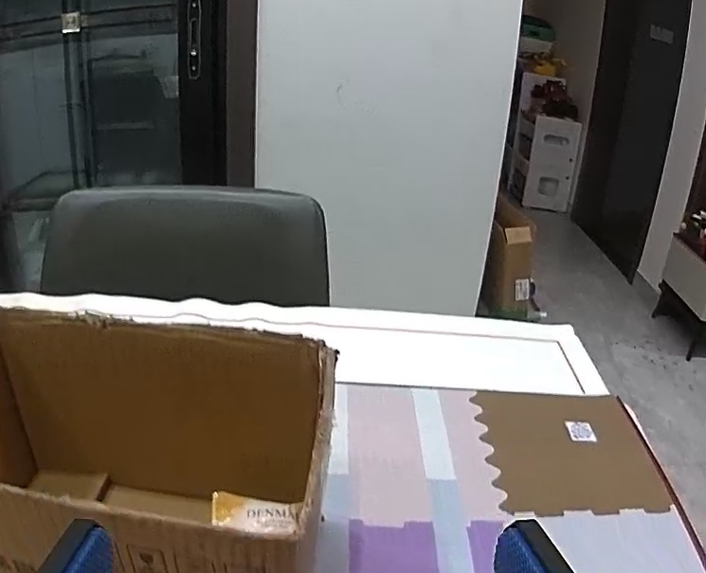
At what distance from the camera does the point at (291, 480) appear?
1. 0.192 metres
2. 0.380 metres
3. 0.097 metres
2
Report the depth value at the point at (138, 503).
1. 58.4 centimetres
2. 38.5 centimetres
2
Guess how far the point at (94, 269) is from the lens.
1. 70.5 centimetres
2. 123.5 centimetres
1
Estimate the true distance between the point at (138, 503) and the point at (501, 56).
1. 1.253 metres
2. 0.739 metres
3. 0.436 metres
1
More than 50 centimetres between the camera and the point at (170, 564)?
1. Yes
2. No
2
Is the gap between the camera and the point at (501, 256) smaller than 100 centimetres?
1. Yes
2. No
2
